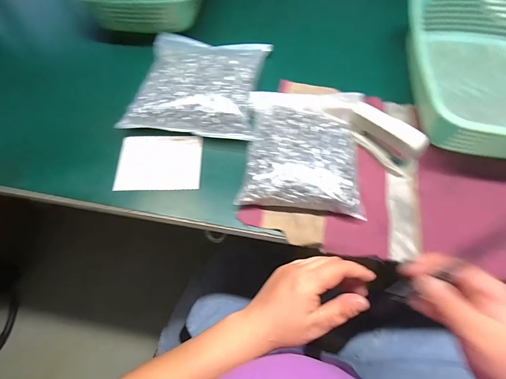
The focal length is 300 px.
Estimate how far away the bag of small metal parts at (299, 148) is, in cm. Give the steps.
Edges: (233, 202), (361, 202)
Actual size ≈ 16.9 cm
Apparent size = 361 − 233 = 128 px
Depth = focal length × actual size ÷ apparent size = 300 × 16.9 ÷ 128 = 39.6 cm
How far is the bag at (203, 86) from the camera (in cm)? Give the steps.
Edges: (116, 122), (251, 136)
Actual size ≈ 20.5 cm
Apparent size = √((251 − 116)² + (136 − 122)²) = 136 px
Depth = focal length × actual size ÷ apparent size = 300 × 20.5 ÷ 136 = 45.2 cm
